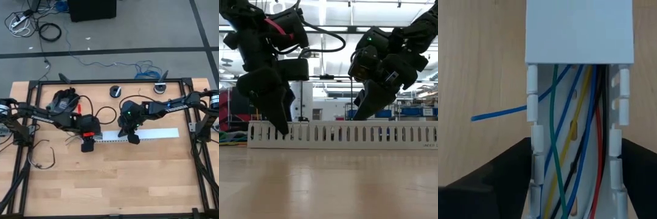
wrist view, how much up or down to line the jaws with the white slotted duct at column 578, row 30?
up: 2.3 inches
